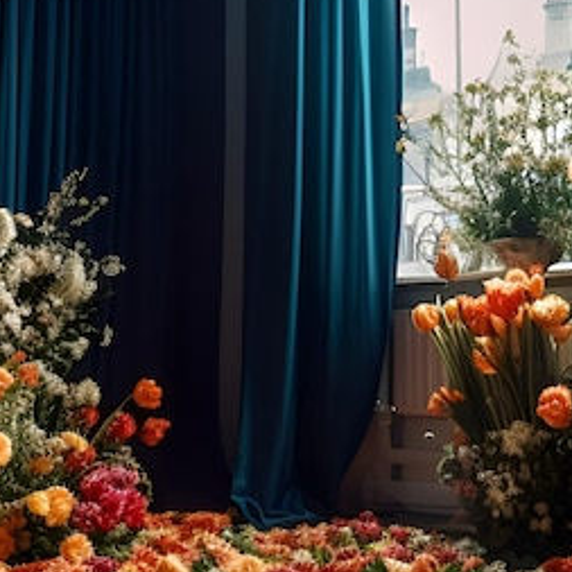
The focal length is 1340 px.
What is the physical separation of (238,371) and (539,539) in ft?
6.10

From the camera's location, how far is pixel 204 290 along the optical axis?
16.6 ft

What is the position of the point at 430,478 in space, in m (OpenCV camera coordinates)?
(0.47, 0.63, 4.48)

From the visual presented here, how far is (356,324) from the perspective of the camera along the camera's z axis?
14.7 feet

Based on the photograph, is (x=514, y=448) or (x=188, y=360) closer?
(x=514, y=448)

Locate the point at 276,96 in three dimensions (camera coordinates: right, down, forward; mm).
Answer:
(-33, -672, 4746)

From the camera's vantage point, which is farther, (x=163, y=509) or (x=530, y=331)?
(x=163, y=509)

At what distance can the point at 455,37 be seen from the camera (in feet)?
15.4

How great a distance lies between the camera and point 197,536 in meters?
3.61

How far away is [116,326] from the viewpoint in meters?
4.79

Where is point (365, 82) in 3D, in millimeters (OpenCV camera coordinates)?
(261, -676, 4476)

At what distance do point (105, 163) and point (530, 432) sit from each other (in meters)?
2.04

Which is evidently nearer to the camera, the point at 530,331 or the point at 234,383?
the point at 530,331

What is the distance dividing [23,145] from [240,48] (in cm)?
104

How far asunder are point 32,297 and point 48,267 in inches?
4.8

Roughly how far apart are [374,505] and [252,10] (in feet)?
5.98

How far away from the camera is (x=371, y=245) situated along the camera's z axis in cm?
444

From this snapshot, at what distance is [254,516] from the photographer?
14.3 ft

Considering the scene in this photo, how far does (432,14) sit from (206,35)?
907mm

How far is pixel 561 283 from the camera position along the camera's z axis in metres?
3.99

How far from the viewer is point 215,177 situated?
16.8ft
